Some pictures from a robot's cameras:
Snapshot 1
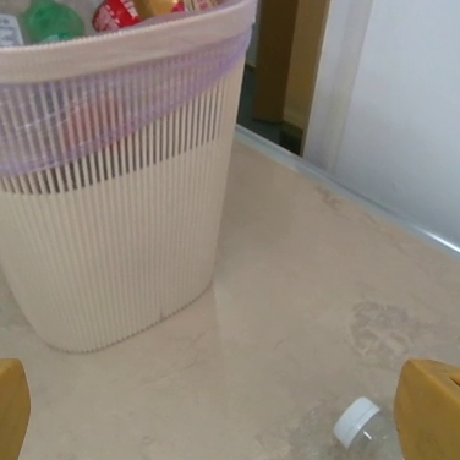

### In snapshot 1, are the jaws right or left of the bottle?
left

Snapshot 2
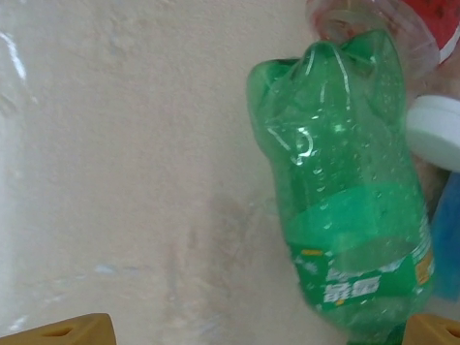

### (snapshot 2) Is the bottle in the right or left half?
right

